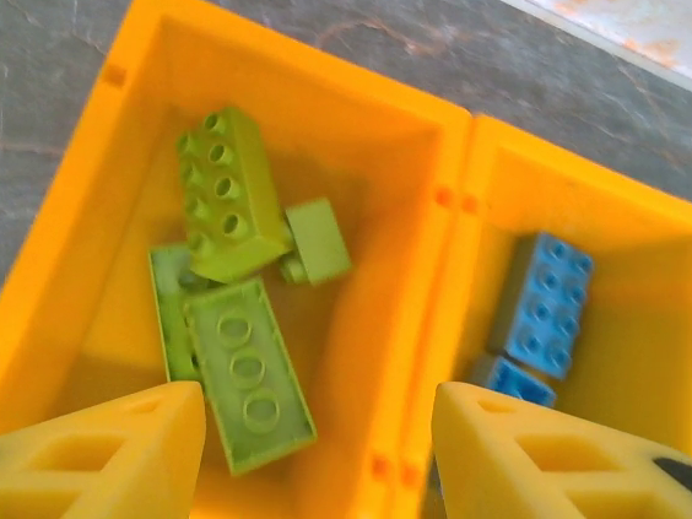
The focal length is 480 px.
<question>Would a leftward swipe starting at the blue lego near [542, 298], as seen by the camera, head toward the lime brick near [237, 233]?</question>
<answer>yes</answer>
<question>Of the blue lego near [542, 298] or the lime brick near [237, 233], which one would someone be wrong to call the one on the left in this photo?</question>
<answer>the blue lego</answer>
